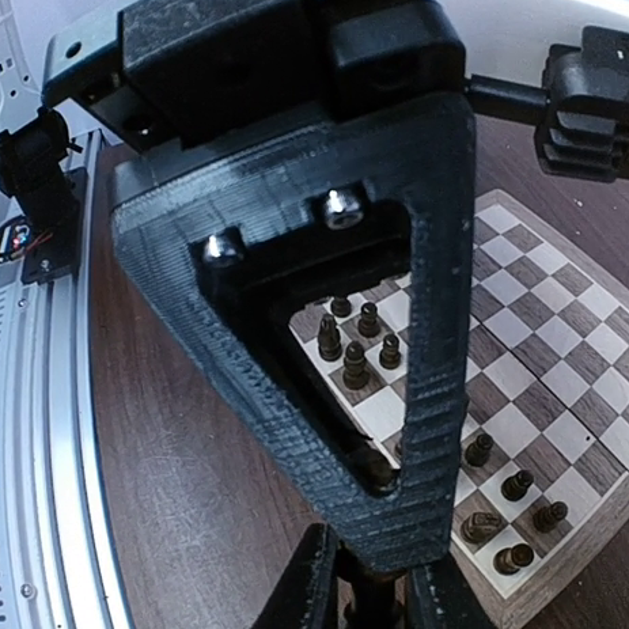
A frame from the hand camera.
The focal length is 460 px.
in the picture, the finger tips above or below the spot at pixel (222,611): above
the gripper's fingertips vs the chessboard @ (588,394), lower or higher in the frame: lower
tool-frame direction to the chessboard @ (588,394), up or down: down
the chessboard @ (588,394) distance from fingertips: 0.264 meters
